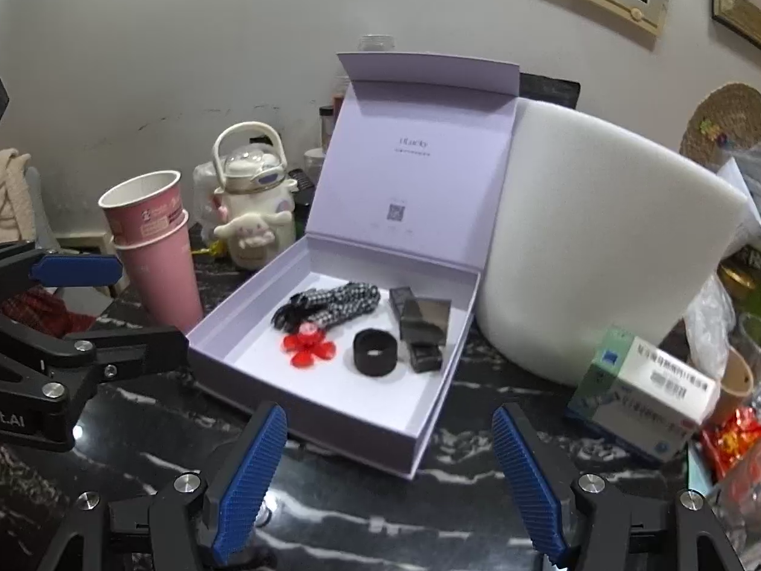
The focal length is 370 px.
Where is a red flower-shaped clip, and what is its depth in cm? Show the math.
Pixel: (308, 344)
Endpoints: (290, 360), (325, 335)
Size in the image = sqrt((325 - 290)^2 + (360 - 335)^2) = 43 px
Physical size ≈ 4.3 cm
Distance = focal length * physical size / size in the image = 370 * 4.3 / 43 = 37.0 cm
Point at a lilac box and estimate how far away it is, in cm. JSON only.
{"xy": [405, 205], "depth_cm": 41.6}
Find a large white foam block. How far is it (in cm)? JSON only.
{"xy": [609, 229], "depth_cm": 24.8}
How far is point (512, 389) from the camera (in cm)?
34.0
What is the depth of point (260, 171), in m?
0.400
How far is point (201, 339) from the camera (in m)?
0.317
